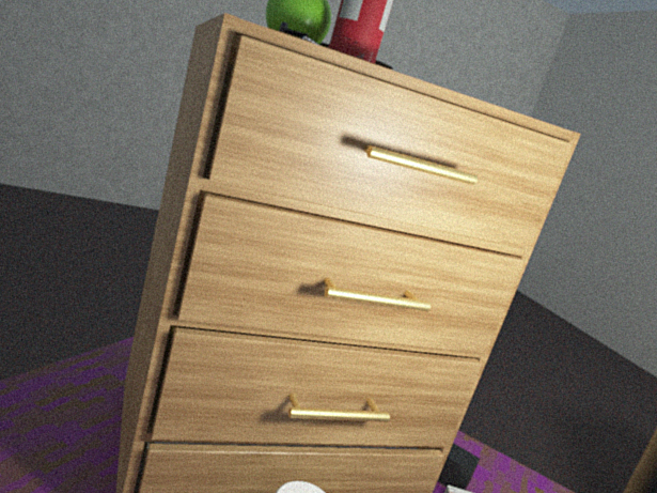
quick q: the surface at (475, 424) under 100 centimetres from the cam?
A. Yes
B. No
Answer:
B. No
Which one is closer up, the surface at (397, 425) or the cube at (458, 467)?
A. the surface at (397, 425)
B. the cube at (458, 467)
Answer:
A. the surface at (397, 425)
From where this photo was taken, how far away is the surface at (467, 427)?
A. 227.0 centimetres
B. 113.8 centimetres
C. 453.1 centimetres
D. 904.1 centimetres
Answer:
A. 227.0 centimetres
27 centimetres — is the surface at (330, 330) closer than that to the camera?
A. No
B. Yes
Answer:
A. No
